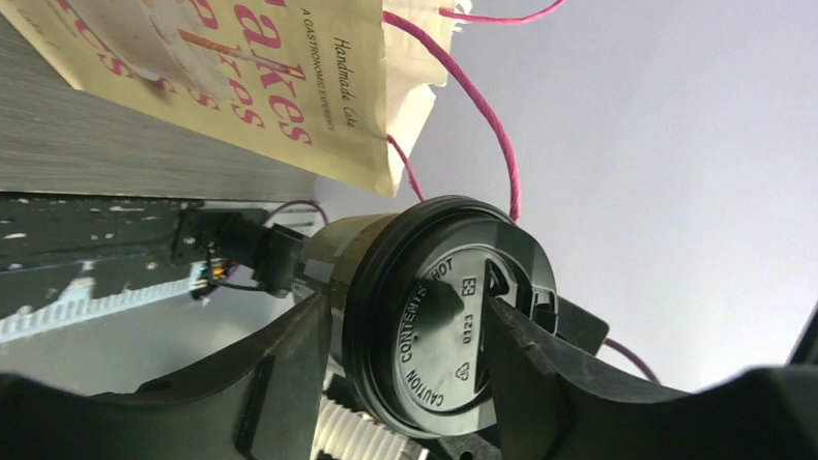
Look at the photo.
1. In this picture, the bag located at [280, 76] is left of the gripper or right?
left
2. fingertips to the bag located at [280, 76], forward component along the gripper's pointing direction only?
approximately 138 millimeters
